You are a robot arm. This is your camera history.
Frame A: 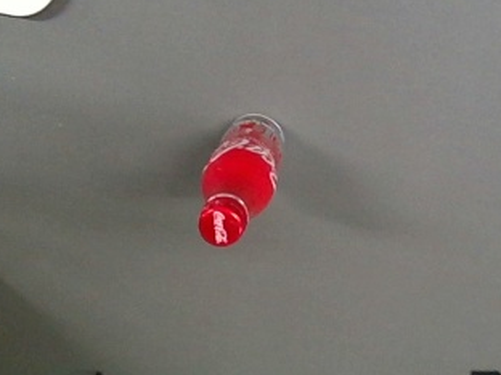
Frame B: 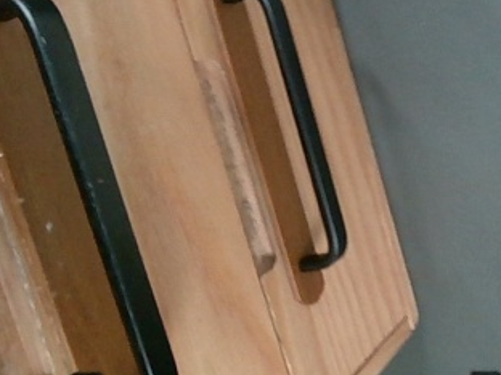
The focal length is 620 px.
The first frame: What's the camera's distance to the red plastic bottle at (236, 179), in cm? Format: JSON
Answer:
{"answer_cm": 41.5}
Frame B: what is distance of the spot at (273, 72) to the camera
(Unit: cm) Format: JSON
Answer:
{"answer_cm": 38.0}
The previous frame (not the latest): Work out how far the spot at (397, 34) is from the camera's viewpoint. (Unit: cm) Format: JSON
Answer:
{"answer_cm": 50.3}
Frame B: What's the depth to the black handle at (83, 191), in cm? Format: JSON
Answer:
{"answer_cm": 22.4}
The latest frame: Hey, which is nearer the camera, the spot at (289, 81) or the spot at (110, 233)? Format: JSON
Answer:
{"answer": "spot at (110, 233)"}
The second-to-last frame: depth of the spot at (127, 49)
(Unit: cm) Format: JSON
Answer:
{"answer_cm": 53.5}
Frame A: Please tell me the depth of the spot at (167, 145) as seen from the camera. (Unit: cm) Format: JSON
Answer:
{"answer_cm": 56.0}
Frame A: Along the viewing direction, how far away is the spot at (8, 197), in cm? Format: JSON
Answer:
{"answer_cm": 59.5}
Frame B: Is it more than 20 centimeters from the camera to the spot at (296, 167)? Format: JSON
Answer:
{"answer": true}
